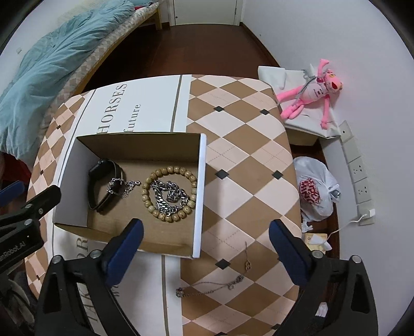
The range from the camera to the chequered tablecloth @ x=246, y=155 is 9 inches.
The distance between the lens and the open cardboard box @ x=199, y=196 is 5 inches.
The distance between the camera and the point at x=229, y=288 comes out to 7 inches.
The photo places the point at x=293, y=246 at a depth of 3 inches.
